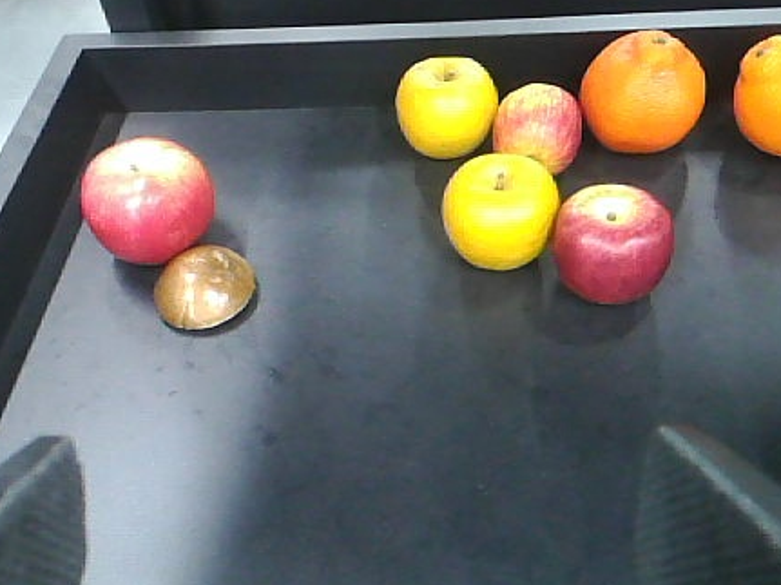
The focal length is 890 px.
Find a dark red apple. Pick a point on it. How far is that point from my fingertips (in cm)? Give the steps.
Where the fingertips would meet: pixel (361, 490), depth ≈ 12.0 cm
Dark red apple: pixel (145, 189), depth ≈ 62.1 cm
Ahead = object depth - fingertip depth = 62.1 - 12.0 = 50.1 cm
Right of the fingertips ≈ -14.8 cm
Down from the fingertips ≈ -8.3 cm
Total distance = sqrt(ahead^2 + right^2 + down^2) = sqrt(50.1^2 + (-14.8)^2 + (-8.3)^2) = 52.9 cm
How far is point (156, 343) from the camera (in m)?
0.621
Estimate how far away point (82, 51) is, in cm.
76.7
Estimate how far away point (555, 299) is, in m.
0.620
